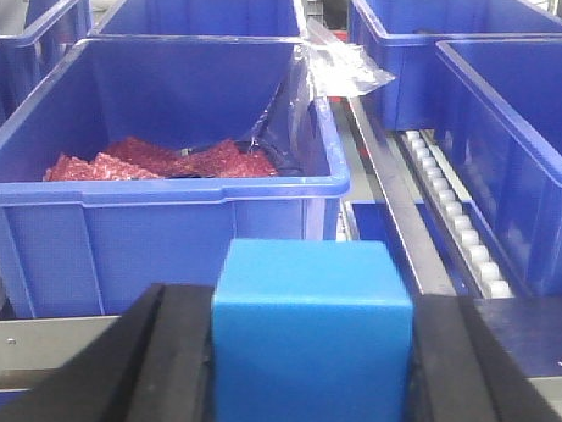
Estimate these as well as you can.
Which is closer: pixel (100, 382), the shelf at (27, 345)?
That's pixel (100, 382).
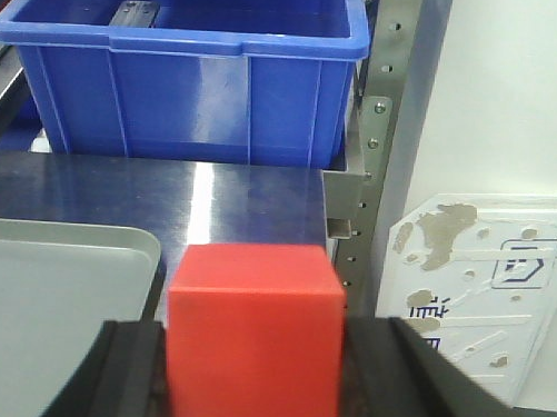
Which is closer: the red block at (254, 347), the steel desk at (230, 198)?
That's the red block.
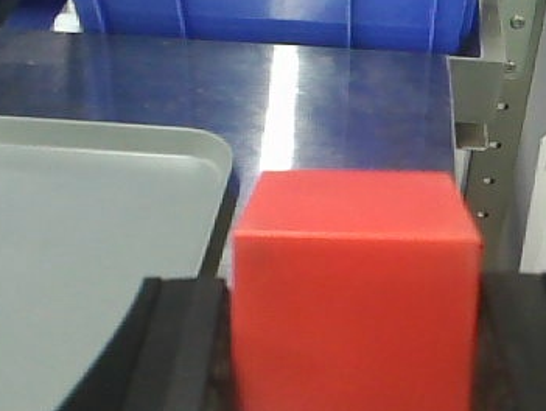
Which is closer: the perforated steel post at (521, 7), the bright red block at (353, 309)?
That's the bright red block.
